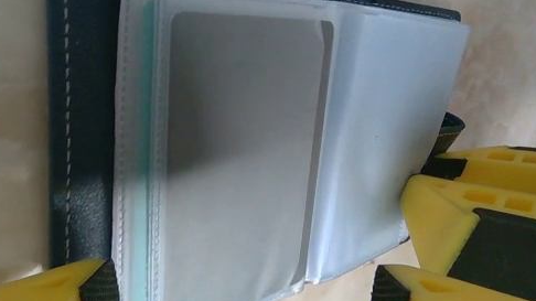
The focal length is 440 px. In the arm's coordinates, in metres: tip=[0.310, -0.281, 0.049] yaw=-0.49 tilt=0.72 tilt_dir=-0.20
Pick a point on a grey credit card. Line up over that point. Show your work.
Grey credit card: pixel (239, 176)
Spot straight below the gripper: (186, 240)
Error right in the picture ≈ 0.017 m
Error up in the picture ≈ 0.013 m
Picture right, in the arm's axes = (cos(yaw), sin(yaw)) = (cos(-0.49), sin(-0.49)) = (0.882, -0.471)
Picture up, in the arm's axes = (-sin(yaw), cos(yaw)) = (0.471, 0.882)
Move = error right × picture right + error up × picture up = 0.017 × (0.882, -0.471) + 0.013 × (0.471, 0.882) = (0.021, 0.003) m
New position = tip + move = (0.310, -0.281) + (0.021, 0.003) = (0.331, -0.278) m
Distance to move = √(0.021² + 0.003²) = 0.021 m
Already lined up (within 0.02 m)? 0.021 ≥ 0.02, so no
